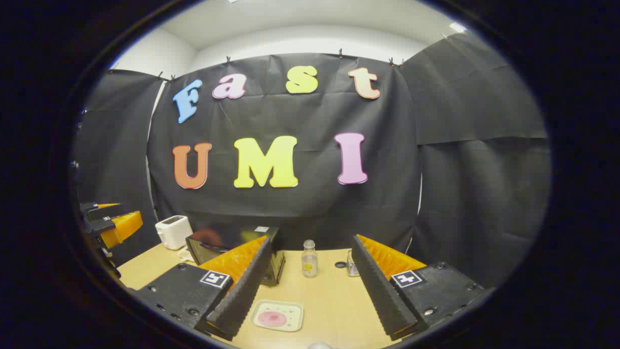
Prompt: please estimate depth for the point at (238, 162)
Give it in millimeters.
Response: The depth is 896 millimeters.

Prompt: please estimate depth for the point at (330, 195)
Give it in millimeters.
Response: The depth is 878 millimeters.

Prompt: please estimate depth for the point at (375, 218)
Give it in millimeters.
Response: The depth is 855 millimeters.

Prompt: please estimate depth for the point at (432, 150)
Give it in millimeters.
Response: The depth is 731 millimeters.

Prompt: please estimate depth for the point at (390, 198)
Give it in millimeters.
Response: The depth is 854 millimeters.

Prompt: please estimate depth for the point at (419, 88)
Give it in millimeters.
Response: The depth is 751 millimeters.

